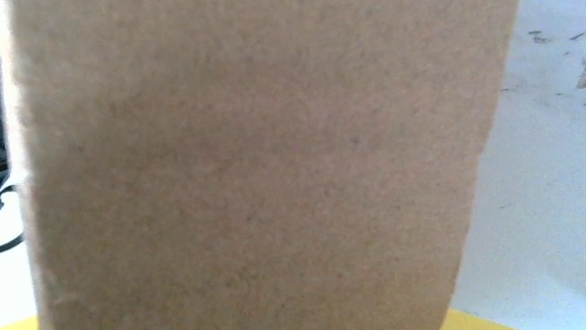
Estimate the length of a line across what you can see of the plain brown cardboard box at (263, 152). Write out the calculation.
True size ≈ 6.1 cm
Endpoints: (23, 152), (479, 152)
Size in pixels = 479 - 23 = 456 px
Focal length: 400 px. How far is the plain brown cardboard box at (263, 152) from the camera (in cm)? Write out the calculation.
Depth = focal length * true size / size in pixels = 400 * 6.1 / 456 = 5.4 cm
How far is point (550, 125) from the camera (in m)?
0.097
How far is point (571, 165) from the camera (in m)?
0.095
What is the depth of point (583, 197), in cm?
9.3
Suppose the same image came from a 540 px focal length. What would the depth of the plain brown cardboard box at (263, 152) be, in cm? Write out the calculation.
Depth = focal length * true size / size in pixels = 540 * 6.1 / 456 = 7.2 cm
